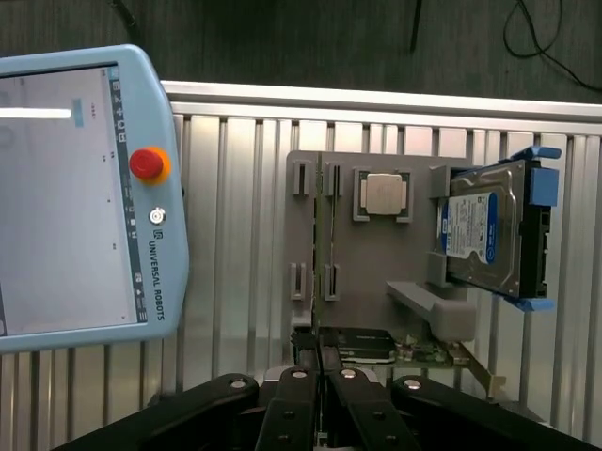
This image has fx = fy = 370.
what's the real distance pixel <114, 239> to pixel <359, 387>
about 13 inches
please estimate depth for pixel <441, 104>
about 16 inches
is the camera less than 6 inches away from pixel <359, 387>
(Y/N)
Y
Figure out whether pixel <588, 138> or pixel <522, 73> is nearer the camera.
pixel <588, 138>
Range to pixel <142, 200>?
about 14 inches
